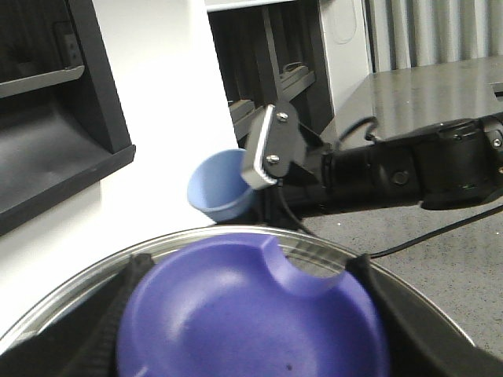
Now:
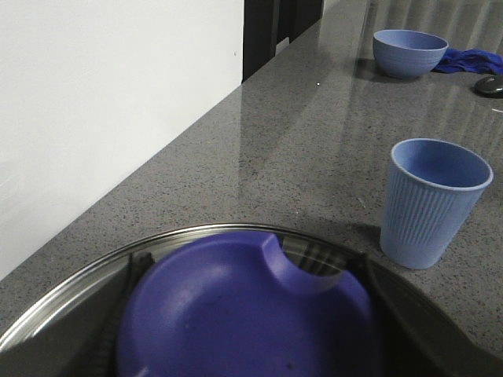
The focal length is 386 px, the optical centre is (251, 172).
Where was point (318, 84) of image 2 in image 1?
hidden
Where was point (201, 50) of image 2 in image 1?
hidden
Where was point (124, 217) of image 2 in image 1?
hidden
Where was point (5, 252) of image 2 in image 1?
out of view
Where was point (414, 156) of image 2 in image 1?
hidden
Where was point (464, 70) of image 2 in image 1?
hidden
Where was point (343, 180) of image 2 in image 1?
hidden
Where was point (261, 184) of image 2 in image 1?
hidden
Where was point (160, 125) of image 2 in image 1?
hidden
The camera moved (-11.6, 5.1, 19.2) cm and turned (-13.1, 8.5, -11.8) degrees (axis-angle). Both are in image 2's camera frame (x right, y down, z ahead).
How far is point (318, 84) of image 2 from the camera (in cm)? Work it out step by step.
Match in image 1: hidden, so can't triangulate
Depth ≈ 77.6 cm
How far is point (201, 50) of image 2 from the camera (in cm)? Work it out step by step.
Match in image 1: hidden, so can't triangulate
Depth ≈ 57.5 cm
